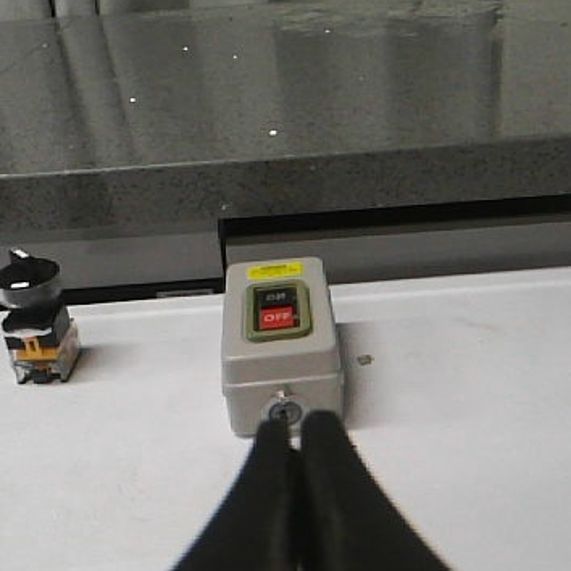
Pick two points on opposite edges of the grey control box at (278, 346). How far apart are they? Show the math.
True size ≈ 5.6 cm
Endpoints: (221, 351), (338, 341)
Size in pixels = √((338 - 221)² + (351 - 341)²) = 117 px
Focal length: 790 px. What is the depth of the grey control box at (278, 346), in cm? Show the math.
Distance from the camera = focal length · true size / size in pixels = 790 · 5.6 / 117 = 37.8 cm
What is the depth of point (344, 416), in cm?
40.8
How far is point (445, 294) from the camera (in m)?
0.51
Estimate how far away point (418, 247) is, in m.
0.53
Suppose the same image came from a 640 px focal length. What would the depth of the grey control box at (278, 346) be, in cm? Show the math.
Distance from the camera = focal length · true size / size in pixels = 640 · 5.6 / 117 = 30.6 cm
